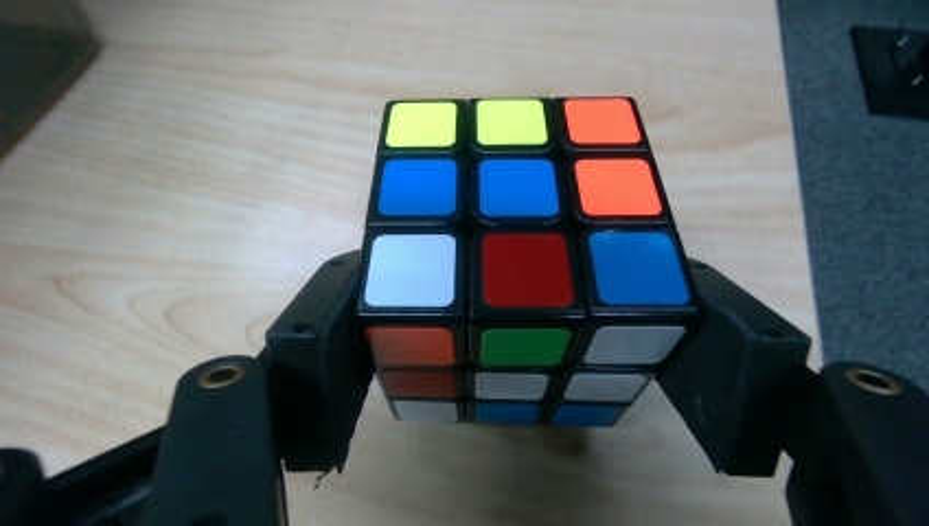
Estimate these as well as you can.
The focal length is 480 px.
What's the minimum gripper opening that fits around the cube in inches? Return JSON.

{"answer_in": 2.0}

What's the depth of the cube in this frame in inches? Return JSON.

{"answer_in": 2.9}

